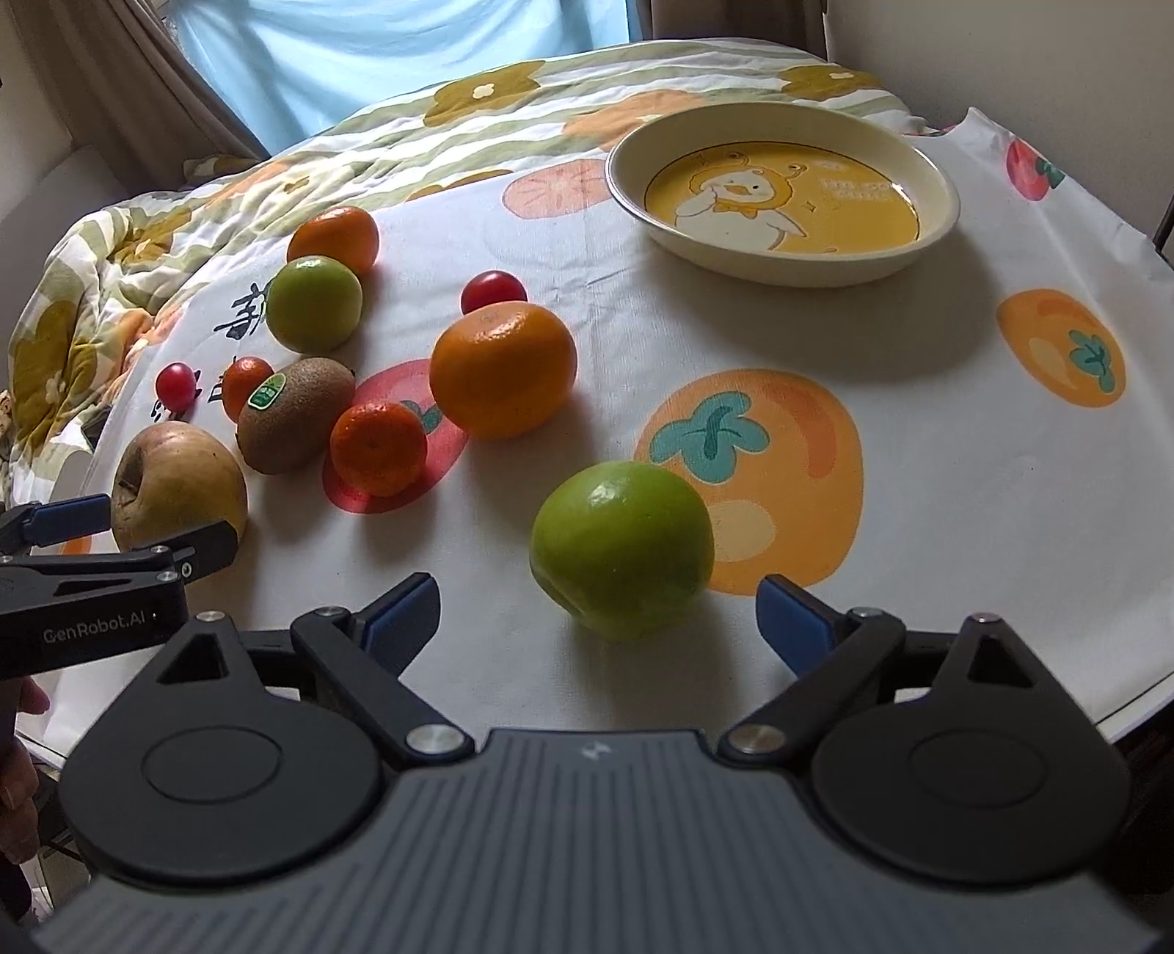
(1) Report the depth value at the white printed cloth. In millimeters, please. Roughly is fine. Digits only.
Solution: 222
(2) As seen in the photo, which lies farther from the camera: the green apple or the empty yellow duck bowl?
Solution: empty yellow duck bowl
(3) How wide is the green apple where the fingers would close on it (millimeters)? Roughly is fine. Digits only.
Solution: 51
